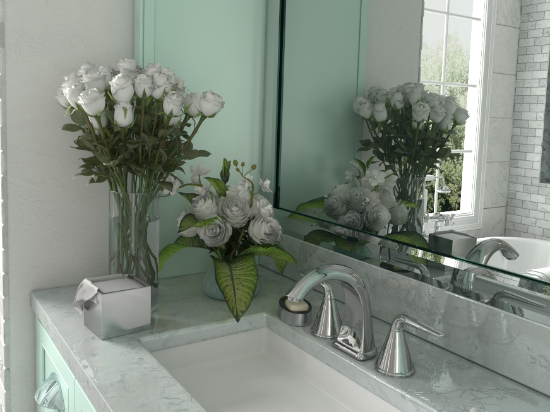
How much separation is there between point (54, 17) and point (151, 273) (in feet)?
2.44

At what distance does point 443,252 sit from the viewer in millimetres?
1274

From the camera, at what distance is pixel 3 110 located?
147cm

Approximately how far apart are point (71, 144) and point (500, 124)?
1129 mm

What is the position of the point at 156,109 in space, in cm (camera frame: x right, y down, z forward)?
(-29, -24, 136)

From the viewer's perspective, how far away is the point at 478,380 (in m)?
1.14

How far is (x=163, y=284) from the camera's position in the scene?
5.51ft

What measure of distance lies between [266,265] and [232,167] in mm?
351

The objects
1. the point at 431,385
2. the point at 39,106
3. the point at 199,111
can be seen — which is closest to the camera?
the point at 431,385

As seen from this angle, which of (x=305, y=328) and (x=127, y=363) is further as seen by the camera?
(x=305, y=328)

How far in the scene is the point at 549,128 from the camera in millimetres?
1042

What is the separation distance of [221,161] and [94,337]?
2.31ft

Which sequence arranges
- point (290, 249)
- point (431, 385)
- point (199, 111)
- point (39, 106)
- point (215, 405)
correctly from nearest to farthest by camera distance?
point (431, 385) < point (215, 405) < point (199, 111) < point (39, 106) < point (290, 249)

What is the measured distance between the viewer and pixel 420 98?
1.29 m

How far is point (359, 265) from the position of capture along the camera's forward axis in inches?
58.9

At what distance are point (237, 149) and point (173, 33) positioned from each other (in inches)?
16.3

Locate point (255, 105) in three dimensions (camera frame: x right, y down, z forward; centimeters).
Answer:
(-6, -33, 182)

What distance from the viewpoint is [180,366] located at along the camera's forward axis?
4.48ft

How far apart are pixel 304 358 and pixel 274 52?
3.11ft

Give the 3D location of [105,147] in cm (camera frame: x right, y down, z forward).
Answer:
(-41, -14, 136)

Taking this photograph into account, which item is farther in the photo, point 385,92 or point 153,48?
point 153,48

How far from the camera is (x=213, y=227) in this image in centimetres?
146

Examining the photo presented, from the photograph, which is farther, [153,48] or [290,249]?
[290,249]
